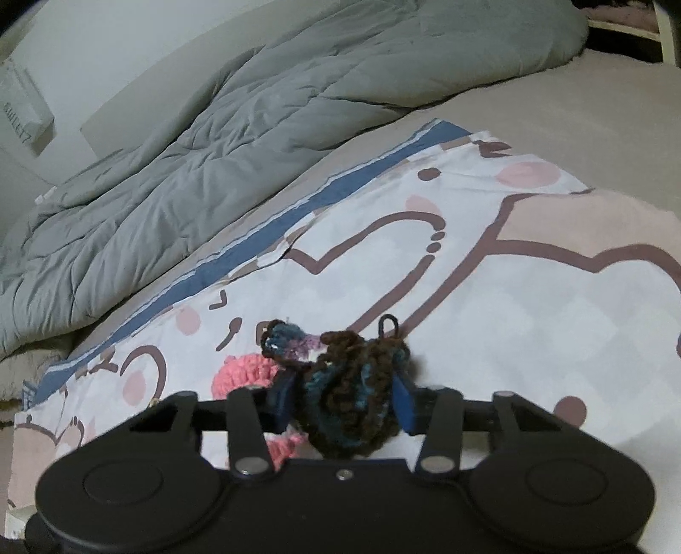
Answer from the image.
The spot at (587, 372) — depth?
[A] 0.06 m
[B] 0.09 m
[C] 0.13 m
C
Relative to the camera, is the spot at (440, 432) farther off than the spot at (475, 355)?
[A] No
[B] Yes
A
how far between the spot at (158, 385) and the spot at (475, 355)
[A] 0.95 m
[B] 0.29 m
[C] 0.52 m
B
please estimate depth for the spot at (377, 274)
[A] 0.25 m
[B] 0.41 m
A
The spot at (171, 62) closer than the spot at (158, 385)?
[A] Yes
[B] No
B
So how far away from us is the spot at (316, 299) in this picture?
[A] 0.13 m
[B] 0.26 m
[C] 0.06 m
B
